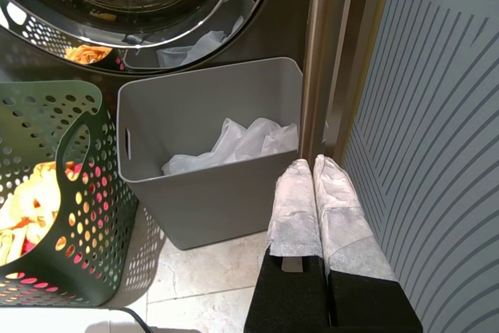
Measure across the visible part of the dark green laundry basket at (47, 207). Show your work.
True size ≈ 42.1 cm
Opposite edges: (47, 81), (47, 304)
Size in pixels = 304 - 81 = 223 px
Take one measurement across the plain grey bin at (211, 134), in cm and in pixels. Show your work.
True size ≈ 36.8 cm
Opposite edges: (201, 70), (229, 237)
Size in pixels = √((229 - 201)² + (237 - 70)²) = 169 px
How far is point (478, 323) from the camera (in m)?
0.210
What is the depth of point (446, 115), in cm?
22.1
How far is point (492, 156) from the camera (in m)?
0.183
